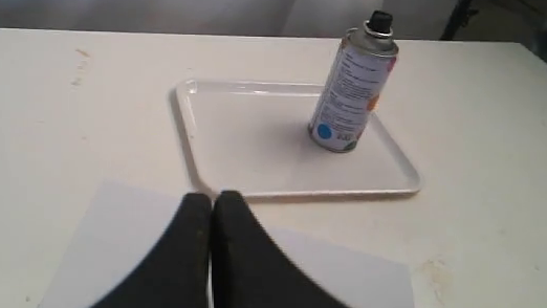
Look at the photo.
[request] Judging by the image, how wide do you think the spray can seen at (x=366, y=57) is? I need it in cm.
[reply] 5.6
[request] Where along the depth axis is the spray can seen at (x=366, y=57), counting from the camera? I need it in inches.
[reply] 21.0
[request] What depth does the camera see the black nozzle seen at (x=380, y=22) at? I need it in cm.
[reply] 53.4
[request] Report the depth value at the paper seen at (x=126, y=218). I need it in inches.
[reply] 18.4
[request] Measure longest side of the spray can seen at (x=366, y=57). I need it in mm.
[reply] 163
